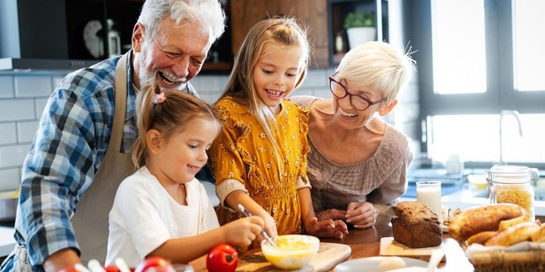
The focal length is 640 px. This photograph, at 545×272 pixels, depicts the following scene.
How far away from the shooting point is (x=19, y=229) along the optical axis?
1.71 m

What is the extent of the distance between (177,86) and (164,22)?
219mm

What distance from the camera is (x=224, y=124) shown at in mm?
2092

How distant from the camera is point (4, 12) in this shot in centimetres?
311

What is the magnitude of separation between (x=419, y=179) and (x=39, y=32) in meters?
2.90

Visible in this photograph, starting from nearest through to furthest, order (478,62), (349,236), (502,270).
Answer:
(502,270)
(349,236)
(478,62)

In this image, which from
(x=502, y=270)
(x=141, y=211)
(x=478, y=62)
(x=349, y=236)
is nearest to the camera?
(x=502, y=270)

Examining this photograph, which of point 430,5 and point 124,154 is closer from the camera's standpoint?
point 124,154

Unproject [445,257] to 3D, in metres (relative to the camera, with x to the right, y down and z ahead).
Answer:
(0.48, 0.34, 1.77)

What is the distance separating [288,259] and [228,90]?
815 mm

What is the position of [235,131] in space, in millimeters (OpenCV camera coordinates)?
(-124, -15, 2129)

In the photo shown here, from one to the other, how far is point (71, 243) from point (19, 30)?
179 cm

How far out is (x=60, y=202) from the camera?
1657mm

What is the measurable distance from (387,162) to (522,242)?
3.64 feet

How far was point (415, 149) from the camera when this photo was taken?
17.8ft

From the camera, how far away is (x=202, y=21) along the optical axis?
1.94m

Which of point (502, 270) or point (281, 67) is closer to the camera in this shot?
point (502, 270)

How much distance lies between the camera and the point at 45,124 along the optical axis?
1.81 m

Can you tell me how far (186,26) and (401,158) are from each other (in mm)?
1064

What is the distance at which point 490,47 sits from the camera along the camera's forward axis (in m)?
5.05

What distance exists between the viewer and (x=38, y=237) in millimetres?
1590

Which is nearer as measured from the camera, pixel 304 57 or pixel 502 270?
pixel 502 270

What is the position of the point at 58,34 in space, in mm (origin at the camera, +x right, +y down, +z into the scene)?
(-1085, -517, 3244)
